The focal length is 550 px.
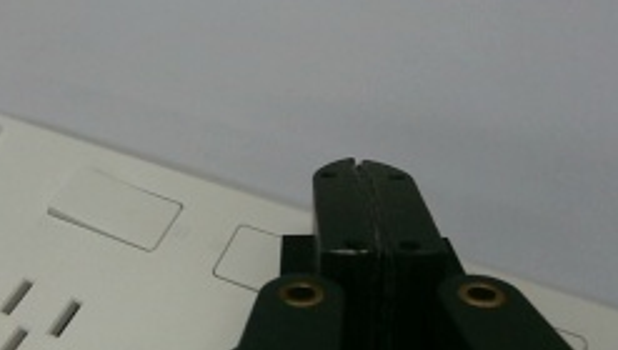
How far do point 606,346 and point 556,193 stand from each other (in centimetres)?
5.8

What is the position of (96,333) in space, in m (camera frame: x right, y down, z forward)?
(-0.042, 0.031, 0.107)

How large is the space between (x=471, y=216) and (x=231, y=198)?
6.7cm

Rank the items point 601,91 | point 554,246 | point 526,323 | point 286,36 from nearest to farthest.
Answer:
point 526,323
point 554,246
point 601,91
point 286,36

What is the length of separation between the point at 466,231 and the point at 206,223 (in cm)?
7.0

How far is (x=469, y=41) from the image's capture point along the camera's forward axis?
7.70 inches

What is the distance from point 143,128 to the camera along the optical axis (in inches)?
6.89

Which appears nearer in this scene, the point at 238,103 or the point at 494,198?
the point at 494,198

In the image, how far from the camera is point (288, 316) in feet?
0.223

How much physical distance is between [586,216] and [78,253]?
0.129m

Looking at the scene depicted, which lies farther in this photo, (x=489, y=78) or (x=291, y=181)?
(x=489, y=78)

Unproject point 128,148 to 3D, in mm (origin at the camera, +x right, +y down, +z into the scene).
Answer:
(-56, -8, 170)

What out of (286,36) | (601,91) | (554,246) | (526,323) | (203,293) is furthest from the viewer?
(286,36)

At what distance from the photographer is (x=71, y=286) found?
11.3 cm

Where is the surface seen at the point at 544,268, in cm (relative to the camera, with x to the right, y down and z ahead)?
(6.0, 2.4, 13.8)

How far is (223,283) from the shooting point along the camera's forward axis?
112 mm

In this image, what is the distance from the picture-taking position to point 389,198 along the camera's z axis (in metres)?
0.092

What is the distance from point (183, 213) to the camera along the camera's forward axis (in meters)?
0.124

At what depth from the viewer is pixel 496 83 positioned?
7.14 inches

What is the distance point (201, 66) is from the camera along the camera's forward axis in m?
0.193

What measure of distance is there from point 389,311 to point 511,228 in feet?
0.264

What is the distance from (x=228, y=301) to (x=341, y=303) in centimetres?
4.6

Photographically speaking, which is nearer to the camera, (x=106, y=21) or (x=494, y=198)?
(x=494, y=198)
